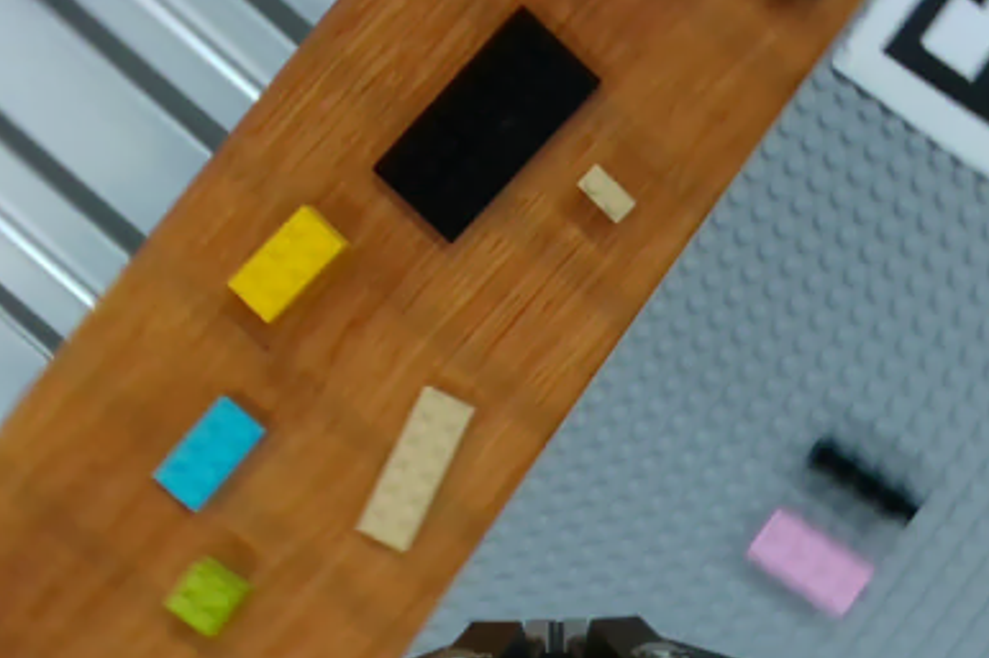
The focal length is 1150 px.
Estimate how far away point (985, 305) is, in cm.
33.8
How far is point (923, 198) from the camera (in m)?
0.34
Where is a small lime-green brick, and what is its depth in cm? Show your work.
Pixel: (206, 597)
Edges: (187, 624), (226, 570)
Apparent size = sqrt((226 - 187)**2 + (624 - 570)**2) = 67 px
Actual size ~ 1.9 cm
Depth = focal length * actual size / apparent size = 1150 * 1.9 / 67 = 32.6 cm
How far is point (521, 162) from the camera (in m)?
0.34
